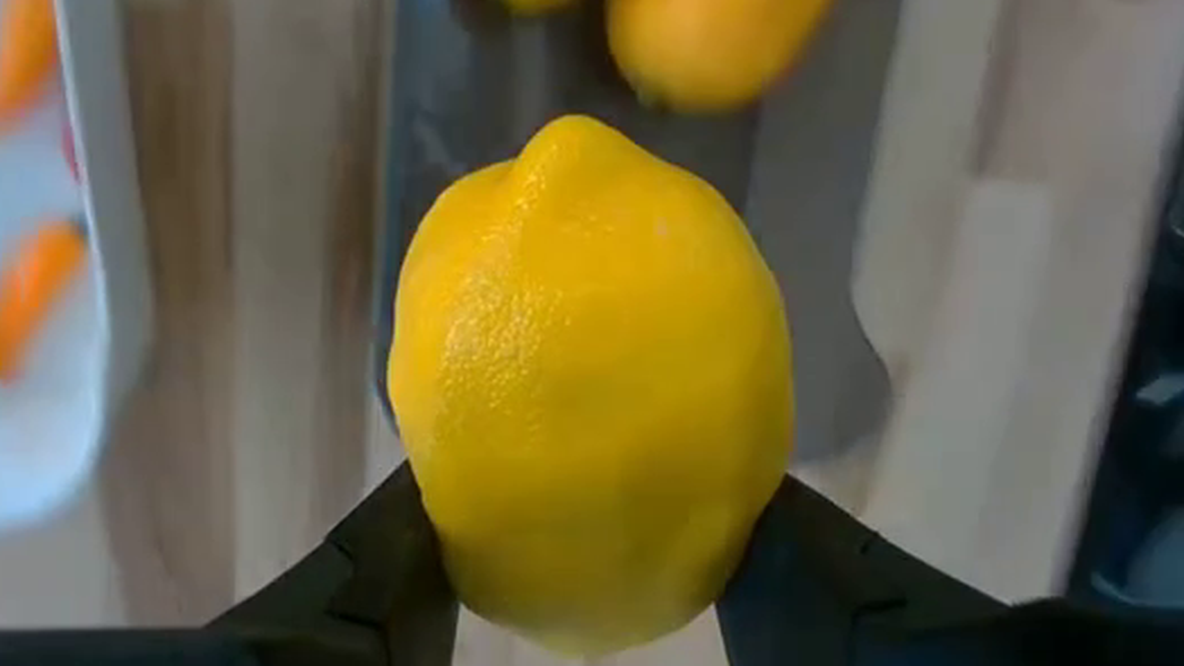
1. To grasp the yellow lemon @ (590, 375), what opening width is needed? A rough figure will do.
2 inches, roughly.
